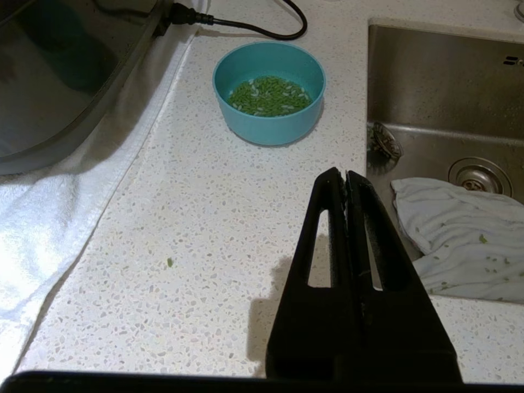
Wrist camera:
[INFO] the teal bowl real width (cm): 10.6
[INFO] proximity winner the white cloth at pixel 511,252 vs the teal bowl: teal bowl
